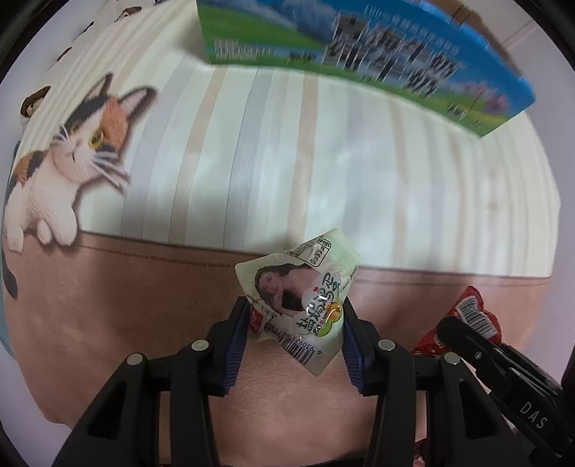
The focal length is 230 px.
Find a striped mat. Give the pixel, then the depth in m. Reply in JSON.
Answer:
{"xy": [326, 156], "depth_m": 0.167}

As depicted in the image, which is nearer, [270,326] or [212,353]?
[212,353]

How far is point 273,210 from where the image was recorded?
16.0 cm

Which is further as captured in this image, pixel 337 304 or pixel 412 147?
pixel 412 147

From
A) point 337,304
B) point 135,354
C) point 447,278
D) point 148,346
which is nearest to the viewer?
point 135,354

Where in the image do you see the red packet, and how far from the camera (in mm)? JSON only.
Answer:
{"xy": [472, 315], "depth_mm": 104}

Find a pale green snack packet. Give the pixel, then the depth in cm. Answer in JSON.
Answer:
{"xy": [303, 298], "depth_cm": 9.7}

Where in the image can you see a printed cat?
[70,164]

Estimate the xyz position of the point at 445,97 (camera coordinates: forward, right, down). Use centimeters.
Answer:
(15.4, 15.6, -13.8)

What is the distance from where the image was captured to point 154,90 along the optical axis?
14.8cm

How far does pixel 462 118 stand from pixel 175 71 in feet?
0.987

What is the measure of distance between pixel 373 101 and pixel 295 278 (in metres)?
0.184

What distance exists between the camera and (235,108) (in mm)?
162

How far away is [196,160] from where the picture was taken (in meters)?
0.153

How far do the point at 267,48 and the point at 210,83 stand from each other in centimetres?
5.8

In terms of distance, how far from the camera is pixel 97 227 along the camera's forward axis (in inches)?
5.15

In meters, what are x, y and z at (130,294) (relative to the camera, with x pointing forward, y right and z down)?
(0.135, -0.117, 0.043)

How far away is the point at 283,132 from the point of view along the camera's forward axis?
16.5 centimetres

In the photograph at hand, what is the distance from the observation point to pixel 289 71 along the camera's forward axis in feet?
0.567

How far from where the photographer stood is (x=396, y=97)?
0.590 ft

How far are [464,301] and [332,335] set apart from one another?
102mm
